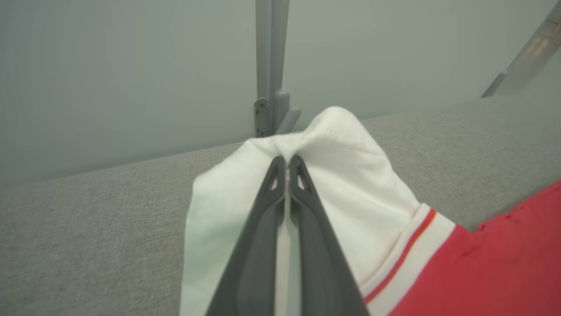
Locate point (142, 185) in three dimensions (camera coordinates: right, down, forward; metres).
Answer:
(-0.120, 0.031, 0.184)

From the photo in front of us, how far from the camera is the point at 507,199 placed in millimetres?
201

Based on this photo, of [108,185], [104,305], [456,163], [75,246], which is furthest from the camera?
[456,163]

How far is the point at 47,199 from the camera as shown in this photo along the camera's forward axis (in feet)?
0.544

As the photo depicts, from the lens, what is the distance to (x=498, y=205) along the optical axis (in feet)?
0.637

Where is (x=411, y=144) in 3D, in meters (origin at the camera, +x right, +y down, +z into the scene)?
(0.160, -0.007, 0.259)

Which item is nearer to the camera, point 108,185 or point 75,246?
point 75,246

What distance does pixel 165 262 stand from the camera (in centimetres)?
13.8

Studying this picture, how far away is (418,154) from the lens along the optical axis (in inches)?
9.63

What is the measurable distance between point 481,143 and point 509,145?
4.6 cm

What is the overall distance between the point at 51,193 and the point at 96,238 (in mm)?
75

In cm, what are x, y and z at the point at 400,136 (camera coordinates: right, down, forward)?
(15.4, -1.8, 27.3)

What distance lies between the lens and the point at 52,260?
13.1 centimetres

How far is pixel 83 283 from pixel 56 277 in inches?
0.77

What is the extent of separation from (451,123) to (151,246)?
39.3 centimetres

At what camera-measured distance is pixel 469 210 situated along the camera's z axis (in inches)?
7.36

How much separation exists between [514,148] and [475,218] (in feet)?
0.586

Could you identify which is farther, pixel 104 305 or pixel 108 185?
pixel 108 185

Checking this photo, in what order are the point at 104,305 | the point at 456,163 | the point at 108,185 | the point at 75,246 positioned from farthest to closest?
the point at 456,163 > the point at 108,185 > the point at 75,246 > the point at 104,305

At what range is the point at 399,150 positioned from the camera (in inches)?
9.74

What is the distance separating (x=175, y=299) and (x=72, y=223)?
0.103m

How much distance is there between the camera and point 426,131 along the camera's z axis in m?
0.287
